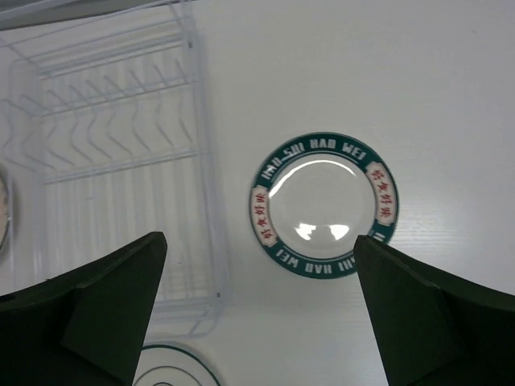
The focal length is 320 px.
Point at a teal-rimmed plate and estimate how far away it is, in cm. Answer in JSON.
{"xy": [325, 204], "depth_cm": 40.0}
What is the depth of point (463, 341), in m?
0.070
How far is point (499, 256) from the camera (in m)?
0.358
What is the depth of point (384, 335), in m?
0.116
